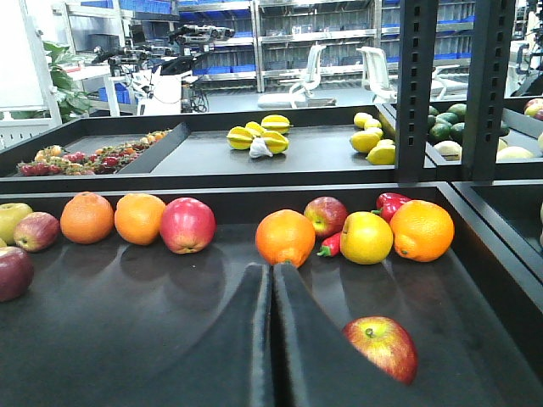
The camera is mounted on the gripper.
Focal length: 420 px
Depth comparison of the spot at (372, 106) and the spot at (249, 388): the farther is the spot at (372, 106).
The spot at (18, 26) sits 1.4 metres from the camera.
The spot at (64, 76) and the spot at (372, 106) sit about 1.8 metres from each other.
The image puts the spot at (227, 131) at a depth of 1.6 metres.
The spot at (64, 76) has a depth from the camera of 2.4 metres.
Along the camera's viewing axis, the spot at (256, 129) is 1.4 metres out.
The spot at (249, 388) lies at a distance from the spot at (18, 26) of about 1.7 metres.
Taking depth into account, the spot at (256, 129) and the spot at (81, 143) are 0.7 metres apart.
